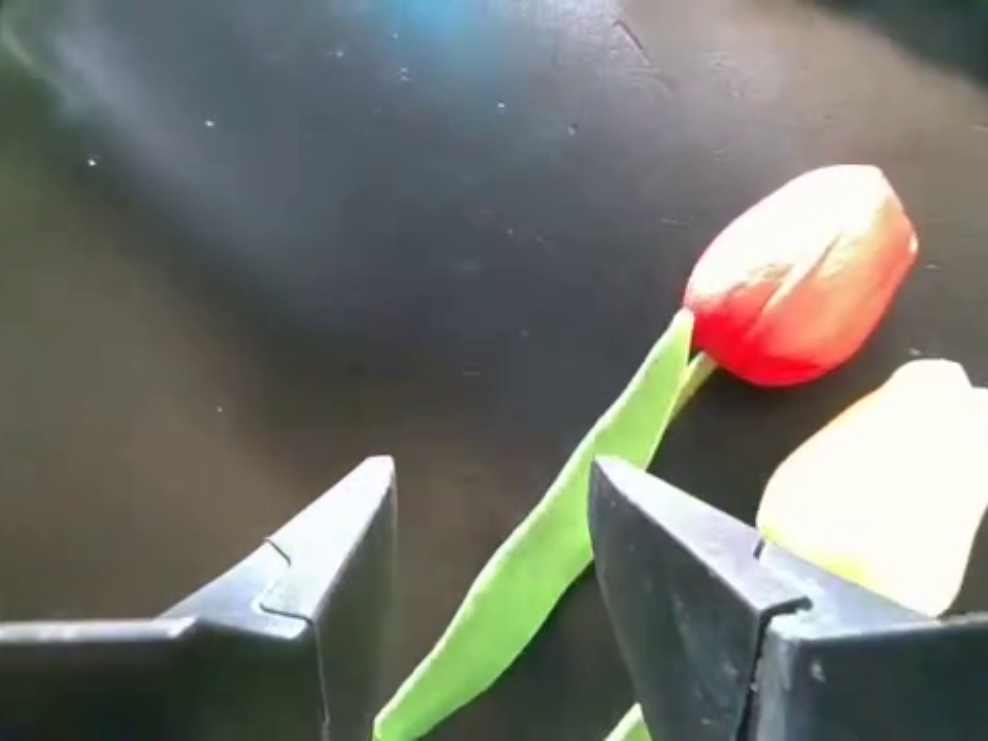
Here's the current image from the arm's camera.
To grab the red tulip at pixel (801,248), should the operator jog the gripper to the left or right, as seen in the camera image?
right

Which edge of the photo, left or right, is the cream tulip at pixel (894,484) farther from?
left

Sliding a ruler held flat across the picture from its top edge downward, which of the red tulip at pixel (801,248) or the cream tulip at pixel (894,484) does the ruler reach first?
the red tulip

